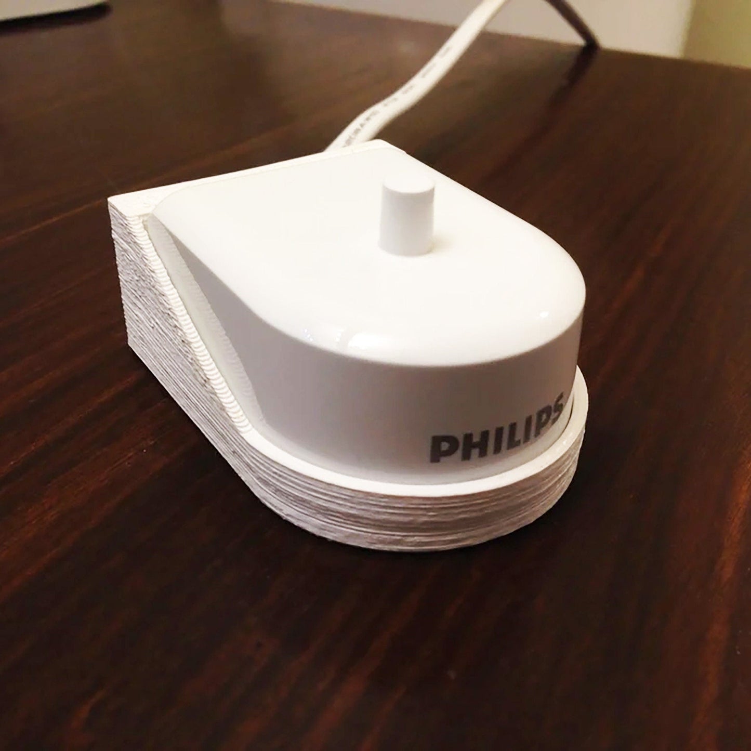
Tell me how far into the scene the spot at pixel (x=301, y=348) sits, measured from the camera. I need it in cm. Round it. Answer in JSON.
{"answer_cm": 18}

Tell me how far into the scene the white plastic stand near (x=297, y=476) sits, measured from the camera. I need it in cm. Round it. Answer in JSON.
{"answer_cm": 19}

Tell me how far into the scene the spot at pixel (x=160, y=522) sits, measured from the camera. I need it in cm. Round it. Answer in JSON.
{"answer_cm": 19}

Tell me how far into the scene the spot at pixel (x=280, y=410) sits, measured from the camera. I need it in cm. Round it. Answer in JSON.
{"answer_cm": 19}

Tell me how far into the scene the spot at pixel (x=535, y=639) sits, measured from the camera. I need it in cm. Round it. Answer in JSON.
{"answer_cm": 18}

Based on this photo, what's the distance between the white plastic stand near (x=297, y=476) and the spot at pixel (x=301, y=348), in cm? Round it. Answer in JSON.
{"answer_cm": 2}

